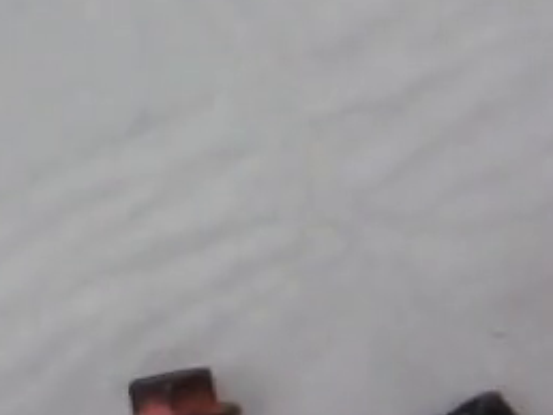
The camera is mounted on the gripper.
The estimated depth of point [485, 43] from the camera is 18 cm.
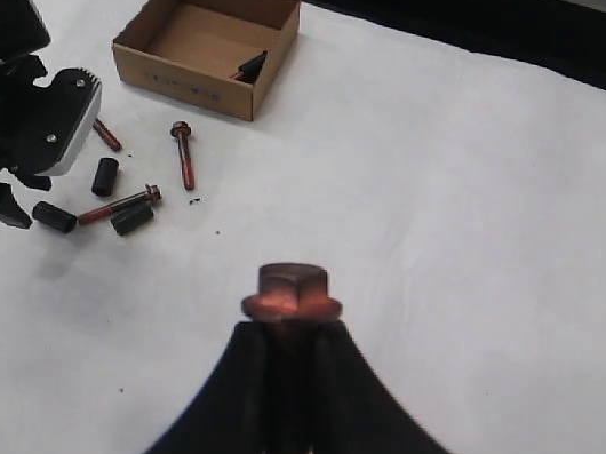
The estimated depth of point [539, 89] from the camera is 60 cm.
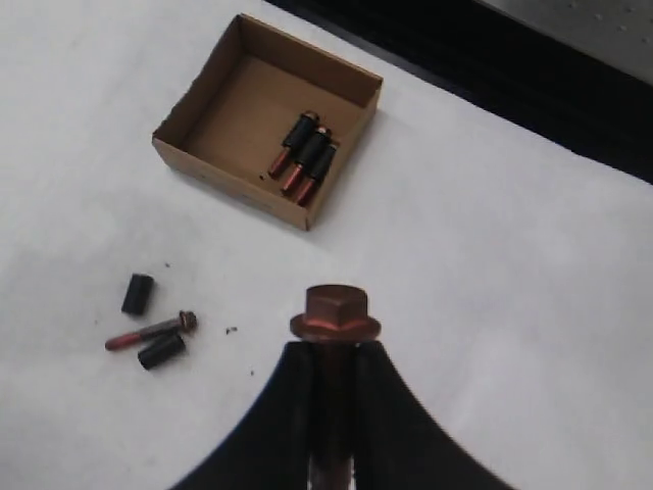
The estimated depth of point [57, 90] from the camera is 51 cm.
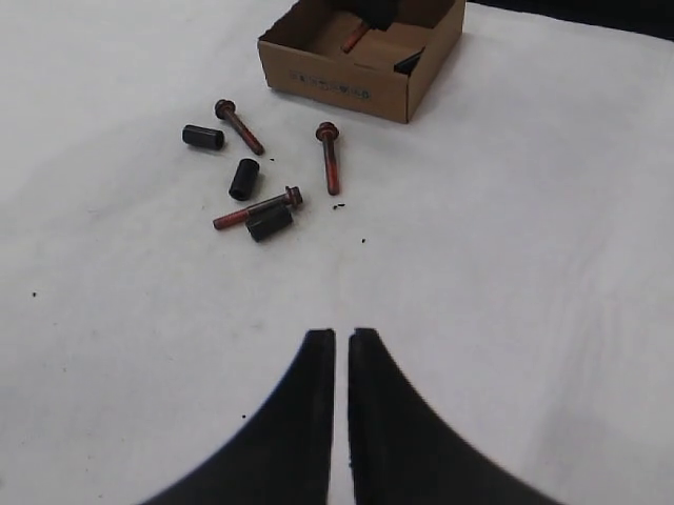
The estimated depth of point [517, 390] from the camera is 31 cm.
